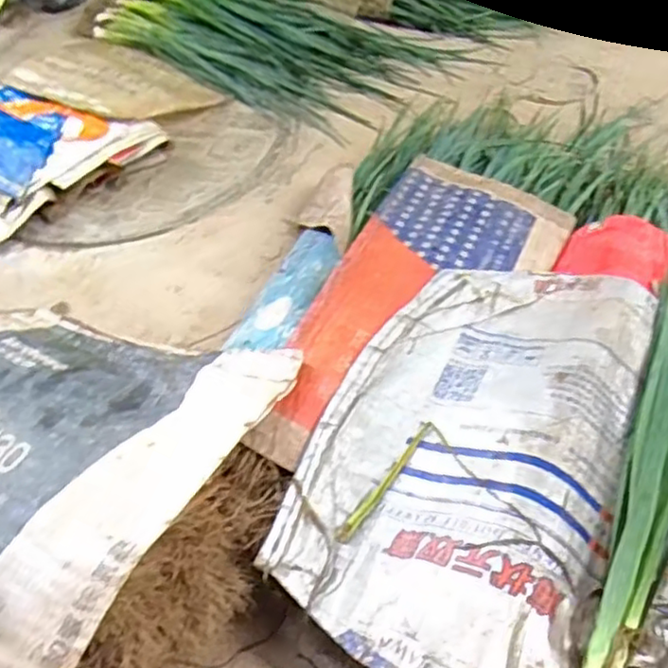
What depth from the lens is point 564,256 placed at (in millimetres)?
930

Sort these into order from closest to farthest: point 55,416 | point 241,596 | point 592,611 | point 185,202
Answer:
point 592,611 < point 241,596 < point 55,416 < point 185,202

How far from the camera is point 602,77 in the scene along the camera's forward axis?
143.8 centimetres

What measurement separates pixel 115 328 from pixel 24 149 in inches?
18.07

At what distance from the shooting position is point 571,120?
133.2 cm

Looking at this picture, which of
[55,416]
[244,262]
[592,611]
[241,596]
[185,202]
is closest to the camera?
[592,611]

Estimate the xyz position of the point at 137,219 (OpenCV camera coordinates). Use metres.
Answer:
(-0.354, -0.205, 1.237)

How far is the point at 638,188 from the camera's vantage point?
1.048 m

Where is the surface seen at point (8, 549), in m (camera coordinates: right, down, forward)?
(-0.299, 0.198, 0.625)

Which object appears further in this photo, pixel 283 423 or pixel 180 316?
pixel 180 316

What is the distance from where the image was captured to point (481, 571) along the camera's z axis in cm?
57.3

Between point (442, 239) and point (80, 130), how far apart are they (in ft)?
2.568

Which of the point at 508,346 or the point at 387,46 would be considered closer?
the point at 508,346

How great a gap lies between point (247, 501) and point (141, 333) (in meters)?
0.462

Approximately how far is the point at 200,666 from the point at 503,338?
1.610ft

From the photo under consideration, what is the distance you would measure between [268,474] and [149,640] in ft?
0.625

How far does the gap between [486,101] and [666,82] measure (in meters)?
0.400

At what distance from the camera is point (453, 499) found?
2.118 feet

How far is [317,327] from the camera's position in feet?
2.606

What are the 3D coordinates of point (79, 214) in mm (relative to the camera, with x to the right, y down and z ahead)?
(-458, -216, 1242)

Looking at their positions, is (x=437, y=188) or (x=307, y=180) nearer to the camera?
(x=437, y=188)

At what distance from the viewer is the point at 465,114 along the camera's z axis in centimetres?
131.9

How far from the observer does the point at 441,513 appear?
0.637 meters
